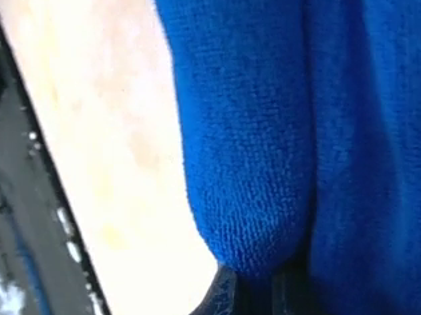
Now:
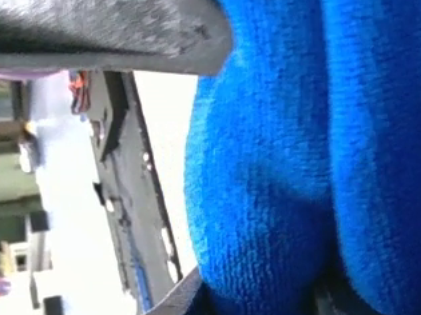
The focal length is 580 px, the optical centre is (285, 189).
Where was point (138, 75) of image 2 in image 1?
[18, 50]
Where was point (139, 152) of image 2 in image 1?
[23, 132]
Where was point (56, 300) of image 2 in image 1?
out of view
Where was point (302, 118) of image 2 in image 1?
[288, 58]
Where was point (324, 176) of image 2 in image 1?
[306, 111]
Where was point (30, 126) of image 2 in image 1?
out of view
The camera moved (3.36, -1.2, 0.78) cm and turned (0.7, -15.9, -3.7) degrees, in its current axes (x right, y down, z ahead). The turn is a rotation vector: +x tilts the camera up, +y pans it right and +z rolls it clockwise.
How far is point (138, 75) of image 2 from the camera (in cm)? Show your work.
In image 1: (18, 50)
Lens distortion: small
Without the rotation = (18, 50) rotated by (-0.7, 15.9, 3.7) degrees = (204, 58)
Shift in x = 204 - 138 = 66 px
Pixels from centre = 204 - 285 = -81 px
Depth = (focal length * move right - pixels from centre * move ahead) / shift = (580 * 3.36 - (-81) * 0.78) / 66 = (1948.8 - (-63.18)) / 66 = 2011.98 / 66 = 30.5 cm
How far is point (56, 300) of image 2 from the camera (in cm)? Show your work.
In image 1: out of view, so can't triangulate
Depth by eye ≈ 73.3 cm
